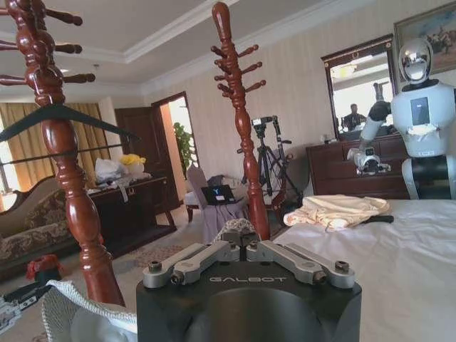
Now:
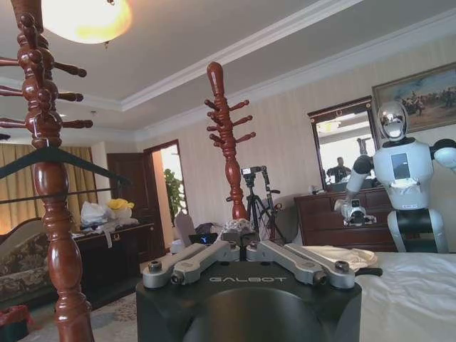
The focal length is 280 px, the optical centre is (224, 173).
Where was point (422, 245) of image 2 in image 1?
[436, 192]
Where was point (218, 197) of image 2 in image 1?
[229, 149]
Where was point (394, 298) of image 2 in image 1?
[404, 243]
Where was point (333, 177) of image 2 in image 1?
[346, 125]
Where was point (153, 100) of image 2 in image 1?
[157, 50]
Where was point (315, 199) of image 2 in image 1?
[327, 148]
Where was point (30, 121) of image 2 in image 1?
[30, 77]
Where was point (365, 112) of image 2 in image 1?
[385, 53]
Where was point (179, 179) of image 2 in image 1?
[189, 132]
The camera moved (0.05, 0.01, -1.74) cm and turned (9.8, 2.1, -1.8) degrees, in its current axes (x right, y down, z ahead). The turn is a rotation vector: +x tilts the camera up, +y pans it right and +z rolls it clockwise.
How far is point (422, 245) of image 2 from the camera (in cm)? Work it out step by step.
Match in image 1: (436, 192)
Lens distortion: small
Corrected for the turn = (436, 192) rotated by (-9.8, -2.1, 1.8) degrees = (425, 247)
Parallax in x = 425 − 422 = 3 px, too small to triangulate
Depth by eye ≈ 167.7 cm
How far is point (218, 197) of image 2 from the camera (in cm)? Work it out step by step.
Match in image 1: (229, 149)
Lens distortion: small
Corrected for the turn = (229, 149) rotated by (-9.8, -2.1, 1.8) degrees = (219, 197)
Parallax in x = 219 − 218 = 1 px, too small to triangulate
Depth by eye ≈ 451.4 cm
